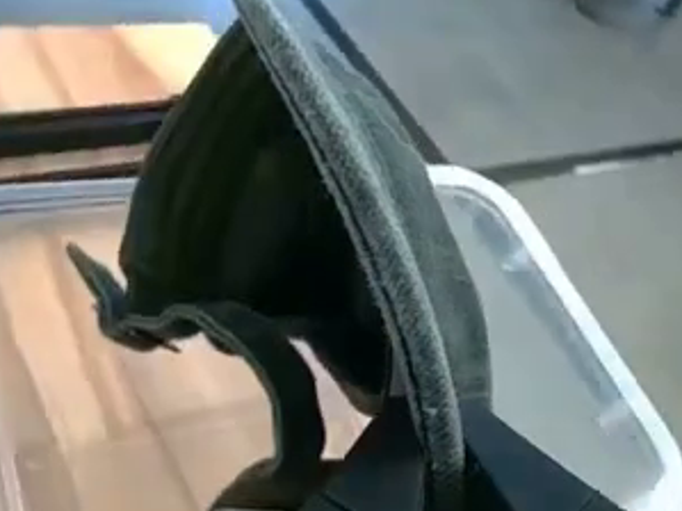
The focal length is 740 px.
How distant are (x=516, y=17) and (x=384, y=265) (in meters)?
3.063

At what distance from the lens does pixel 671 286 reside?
2069mm

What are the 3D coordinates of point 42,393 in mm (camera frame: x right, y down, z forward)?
(-154, 72, 386)

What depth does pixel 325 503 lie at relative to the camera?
0.071 metres

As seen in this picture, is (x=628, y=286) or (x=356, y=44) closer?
(x=628, y=286)

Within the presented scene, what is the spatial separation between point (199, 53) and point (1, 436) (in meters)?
0.364

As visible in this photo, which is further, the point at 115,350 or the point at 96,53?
the point at 96,53

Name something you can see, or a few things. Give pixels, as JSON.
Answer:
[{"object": "dark grey hat", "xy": [249, 181]}]

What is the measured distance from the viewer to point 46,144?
0.494 m

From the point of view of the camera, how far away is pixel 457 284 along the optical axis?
0.114 metres

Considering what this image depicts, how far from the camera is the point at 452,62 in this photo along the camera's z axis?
2.534 meters

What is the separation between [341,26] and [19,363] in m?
2.254

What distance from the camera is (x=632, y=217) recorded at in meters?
2.242

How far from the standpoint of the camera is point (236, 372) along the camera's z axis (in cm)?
43.0

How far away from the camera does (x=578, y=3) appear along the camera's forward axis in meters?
3.190

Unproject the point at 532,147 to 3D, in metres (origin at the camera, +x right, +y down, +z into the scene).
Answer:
(0.603, -0.336, 2.333)

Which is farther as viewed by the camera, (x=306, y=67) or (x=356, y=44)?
(x=356, y=44)

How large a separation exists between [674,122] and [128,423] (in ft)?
9.154
